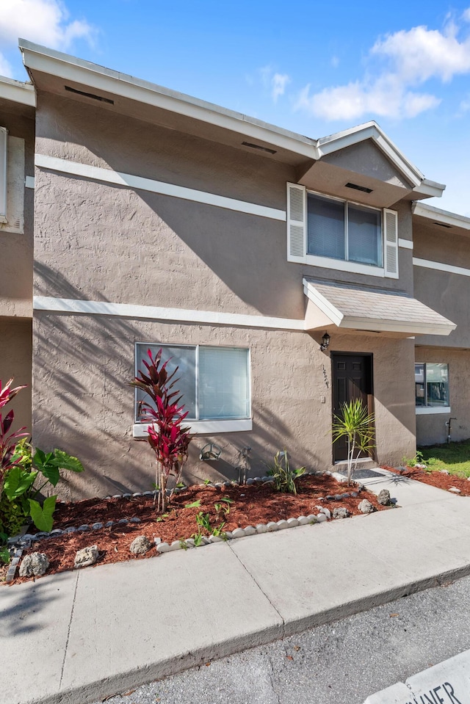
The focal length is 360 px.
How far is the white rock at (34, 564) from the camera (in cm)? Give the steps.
Opposite edges: (20, 564), (49, 564)
Physical size ~ 30.1 cm
Size in pixels = 49 - 20 = 29 px
Depth = focal length * physical size / size in pixels = 360 * 30.1 / 29 = 373.7 cm
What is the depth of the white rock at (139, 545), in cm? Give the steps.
Opposite edges: (148, 538), (132, 554)
Physical size ~ 26.4 cm
Size in pixels = sqrt((148 - 132)**2 + (554 - 538)**2) = 23 px
Depth = focal length * physical size / size in pixels = 360 * 26.4 / 23 = 413.2 cm
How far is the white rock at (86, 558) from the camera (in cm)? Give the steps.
Opposite edges: (73, 560), (99, 553)
Physical size ~ 28.5 cm
Size in pixels = sqrt((99 - 73)**2 + (560 - 553)**2) = 27 px
Depth = focal length * physical size / size in pixels = 360 * 28.5 / 27 = 380.0 cm
